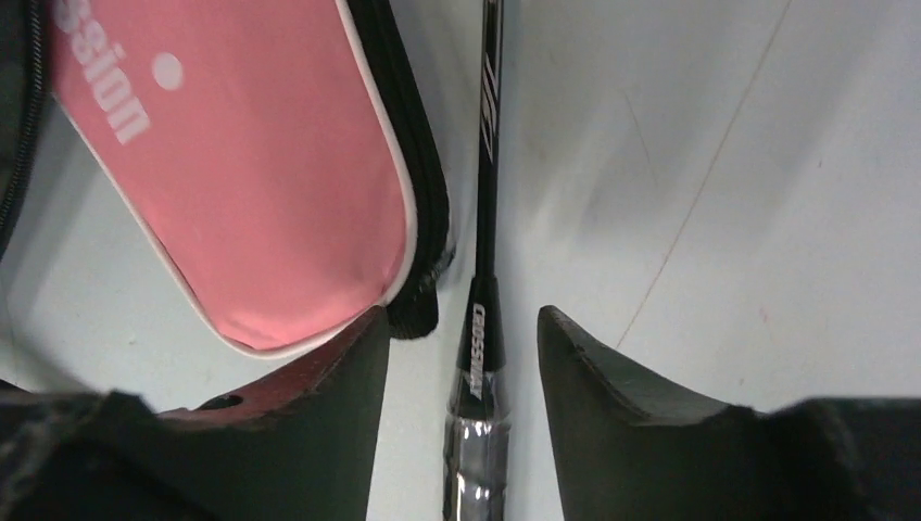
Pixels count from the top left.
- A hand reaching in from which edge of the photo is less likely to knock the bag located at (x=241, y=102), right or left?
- right
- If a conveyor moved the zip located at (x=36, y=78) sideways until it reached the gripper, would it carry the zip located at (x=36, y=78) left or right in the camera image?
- right
